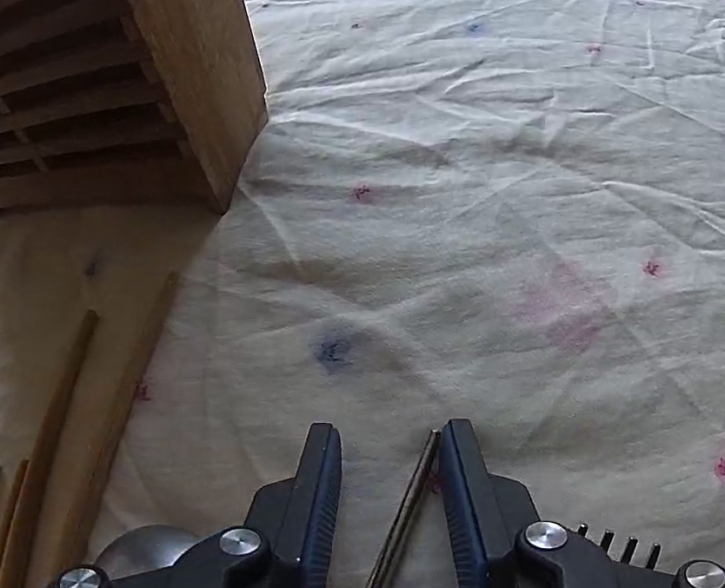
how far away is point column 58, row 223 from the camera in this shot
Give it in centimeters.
19.8 centimeters.
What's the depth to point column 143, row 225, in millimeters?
187 millimeters.
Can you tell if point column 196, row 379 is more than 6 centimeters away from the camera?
Yes.
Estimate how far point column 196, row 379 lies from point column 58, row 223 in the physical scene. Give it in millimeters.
109 millimeters.
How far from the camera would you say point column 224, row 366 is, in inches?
5.8 inches.
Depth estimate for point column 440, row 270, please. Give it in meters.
0.154 meters.
